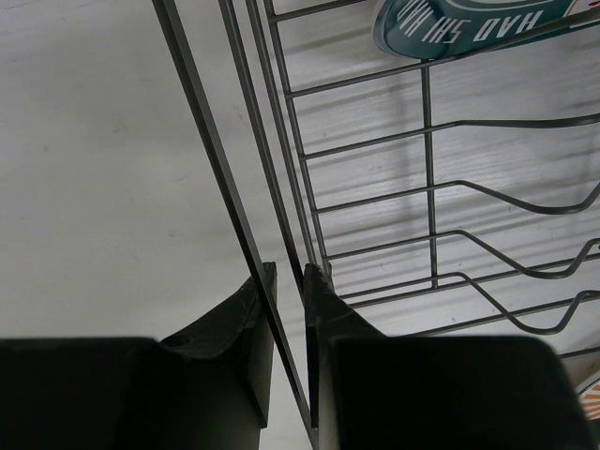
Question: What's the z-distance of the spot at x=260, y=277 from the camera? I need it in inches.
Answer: 4.6

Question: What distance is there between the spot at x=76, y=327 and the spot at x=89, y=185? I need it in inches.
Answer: 4.4

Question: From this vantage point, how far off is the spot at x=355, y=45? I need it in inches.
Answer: 6.8

